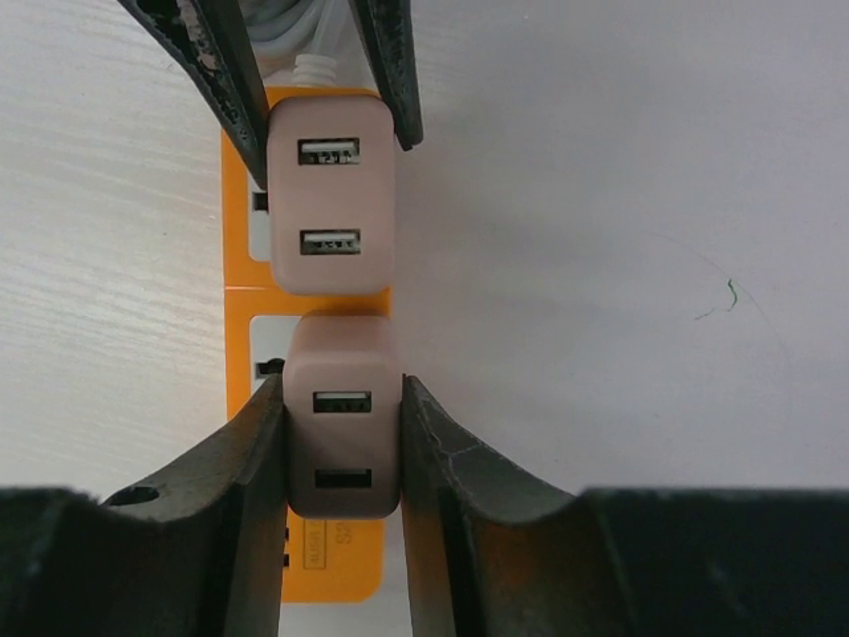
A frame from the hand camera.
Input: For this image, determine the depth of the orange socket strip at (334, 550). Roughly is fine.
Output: about 18 cm
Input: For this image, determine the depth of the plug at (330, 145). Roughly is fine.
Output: about 12 cm
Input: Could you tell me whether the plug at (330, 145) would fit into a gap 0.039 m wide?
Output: yes
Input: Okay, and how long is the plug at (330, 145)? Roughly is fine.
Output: about 4 cm
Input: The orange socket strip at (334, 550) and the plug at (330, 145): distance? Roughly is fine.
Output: about 12 cm
